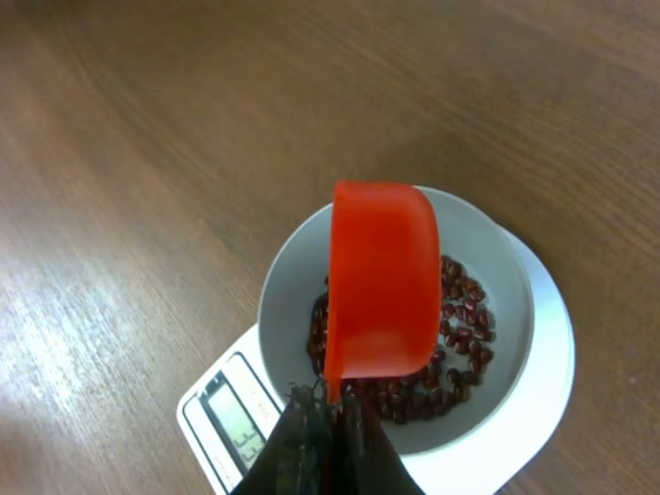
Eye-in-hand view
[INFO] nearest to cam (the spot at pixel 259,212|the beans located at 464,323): the beans located at 464,323
